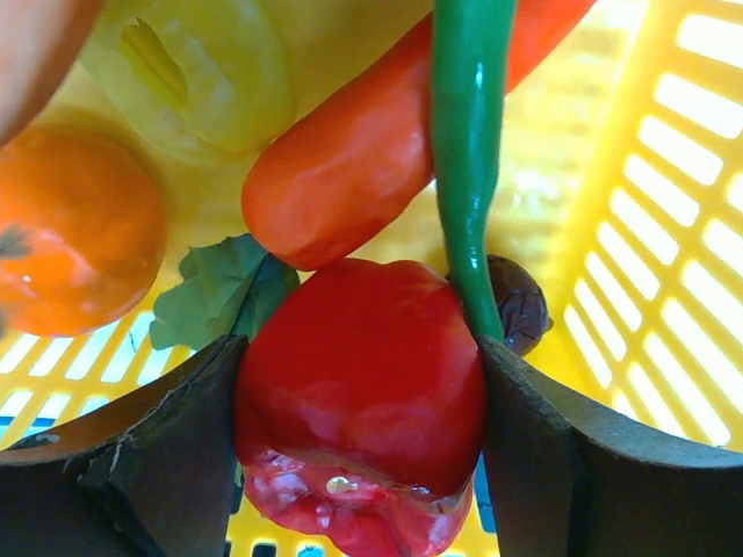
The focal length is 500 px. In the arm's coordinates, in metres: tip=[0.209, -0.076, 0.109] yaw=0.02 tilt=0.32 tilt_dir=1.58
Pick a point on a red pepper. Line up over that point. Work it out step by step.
Red pepper: at (361, 406)
Going straight down, the gripper lands at: (360, 349)
Offset right in the picture: about 0.001 m
Offset up in the picture: about 0.017 m (as if seen from straight overhead; perspective puts the point's pixel below the landing spot)
Picture right, in the arm's axes = (cos(yaw), sin(yaw)) = (cos(0.02), sin(0.02)) = (1.000, 0.020)
Picture up, in the arm's axes = (-sin(yaw), cos(yaw)) = (-0.020, 1.000)
Move = offset right * picture right + offset up * picture up = 0.001 * (1.000, 0.020) + 0.017 * (-0.020, 1.000) = (0.001, 0.017) m
New position = tip + move = (0.209, -0.076) + (0.001, 0.017) = (0.210, -0.059) m
Length of the move = sqrt(0.001^2 + 0.017^2) = 0.017 m
Lined up to begin with (within 0.02 m)? 0.017 < 0.02, so yes
